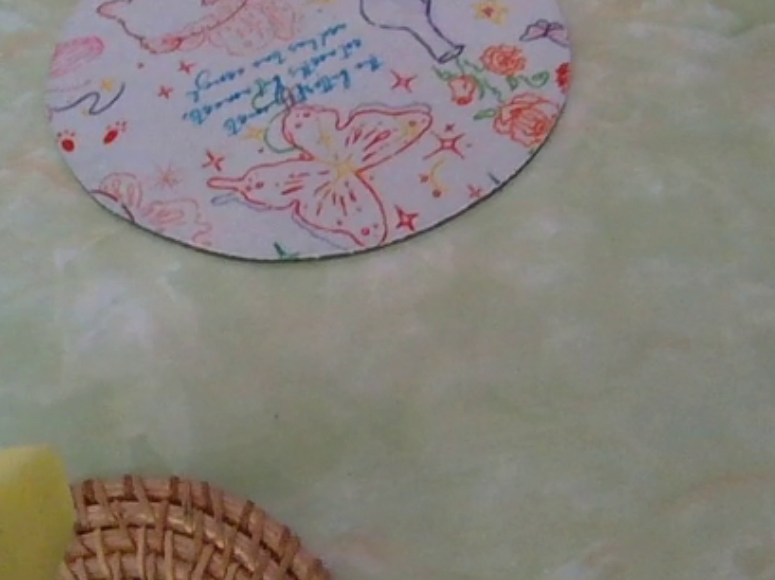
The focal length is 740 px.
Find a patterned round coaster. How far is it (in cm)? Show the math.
Location: (311, 71)
Endpoints: (48, 79), (571, 79)
Apparent size = 571 - 48 = 523 px
True size ~ 17.3 cm
Distance from the camera = focal length * true size / apparent size = 740 * 17.3 / 523 = 24.5 cm
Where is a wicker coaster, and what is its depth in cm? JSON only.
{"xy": [188, 563], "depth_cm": 14.7}
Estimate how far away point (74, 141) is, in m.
0.226
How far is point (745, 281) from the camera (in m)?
0.186
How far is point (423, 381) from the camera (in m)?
0.173
